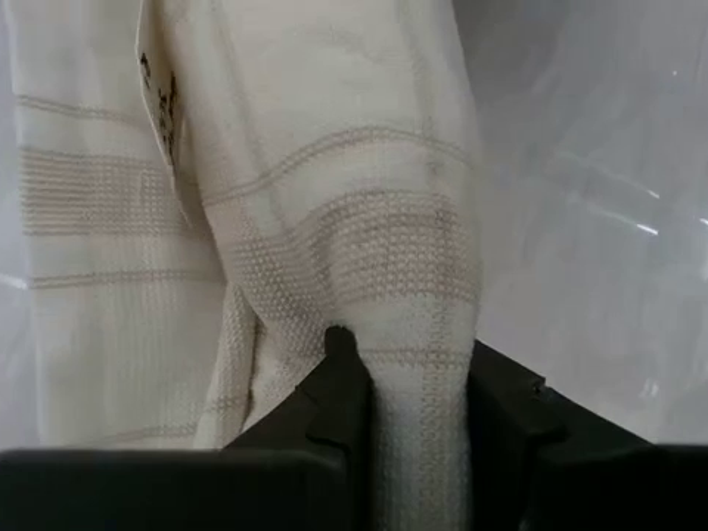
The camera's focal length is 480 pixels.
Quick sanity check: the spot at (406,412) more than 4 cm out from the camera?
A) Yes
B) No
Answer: A)
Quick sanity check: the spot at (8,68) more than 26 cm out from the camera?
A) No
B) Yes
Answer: A)
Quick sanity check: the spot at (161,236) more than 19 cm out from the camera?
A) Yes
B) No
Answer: B)
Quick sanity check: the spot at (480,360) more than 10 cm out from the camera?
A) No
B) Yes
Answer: A)
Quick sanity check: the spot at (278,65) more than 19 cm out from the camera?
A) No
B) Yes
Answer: A)
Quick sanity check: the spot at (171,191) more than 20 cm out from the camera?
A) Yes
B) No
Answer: B)
